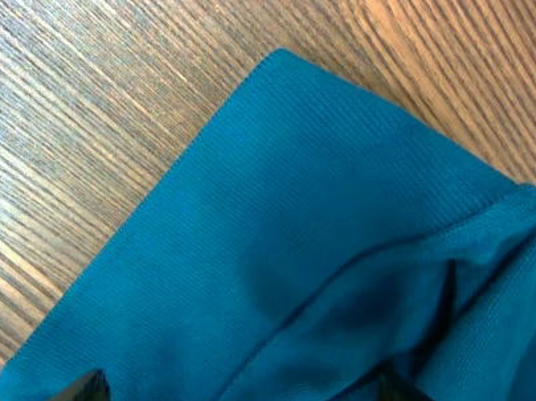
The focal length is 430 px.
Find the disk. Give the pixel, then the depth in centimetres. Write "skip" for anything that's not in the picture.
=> skip
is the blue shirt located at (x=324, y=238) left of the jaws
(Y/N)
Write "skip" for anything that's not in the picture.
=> N
